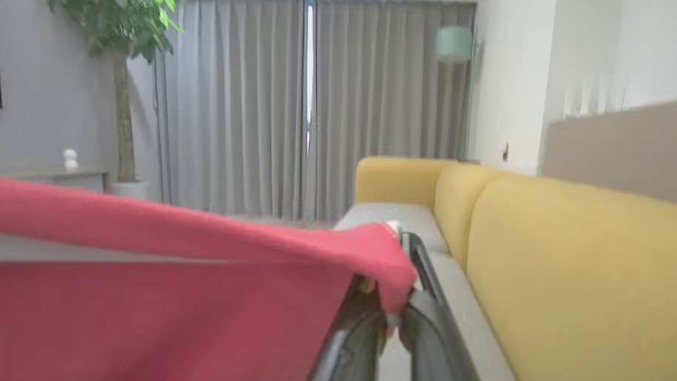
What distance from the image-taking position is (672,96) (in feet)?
3.35

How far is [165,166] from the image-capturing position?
372.8 centimetres

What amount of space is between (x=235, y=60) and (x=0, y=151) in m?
1.83

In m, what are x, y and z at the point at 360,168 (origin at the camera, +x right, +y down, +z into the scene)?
(0.164, -0.160, 2.683)

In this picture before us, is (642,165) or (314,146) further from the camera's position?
(314,146)

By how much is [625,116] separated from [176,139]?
11.833 ft

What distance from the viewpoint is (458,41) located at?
2660mm

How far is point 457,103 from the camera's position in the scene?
10.626 feet

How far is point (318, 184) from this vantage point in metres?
3.52

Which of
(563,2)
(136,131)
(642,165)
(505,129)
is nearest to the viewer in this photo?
(642,165)

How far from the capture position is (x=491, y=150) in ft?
7.49

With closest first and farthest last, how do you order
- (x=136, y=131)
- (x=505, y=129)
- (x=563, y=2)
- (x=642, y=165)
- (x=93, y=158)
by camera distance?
(x=642, y=165), (x=563, y=2), (x=505, y=129), (x=93, y=158), (x=136, y=131)

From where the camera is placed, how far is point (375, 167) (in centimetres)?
260.3

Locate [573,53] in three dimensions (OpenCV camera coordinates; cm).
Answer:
(94.1, -55.5, 138.3)

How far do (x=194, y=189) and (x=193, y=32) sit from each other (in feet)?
4.66

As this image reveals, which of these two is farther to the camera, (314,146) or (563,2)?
(314,146)

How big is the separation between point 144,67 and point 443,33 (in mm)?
2607

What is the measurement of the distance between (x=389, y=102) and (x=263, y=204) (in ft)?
5.00

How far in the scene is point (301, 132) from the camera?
351.4 cm

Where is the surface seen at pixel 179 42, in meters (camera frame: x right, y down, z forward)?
(-1.411, -1.320, 3.597)

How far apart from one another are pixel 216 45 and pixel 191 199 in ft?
4.69

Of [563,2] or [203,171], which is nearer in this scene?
[563,2]

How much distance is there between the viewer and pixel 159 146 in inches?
146.68
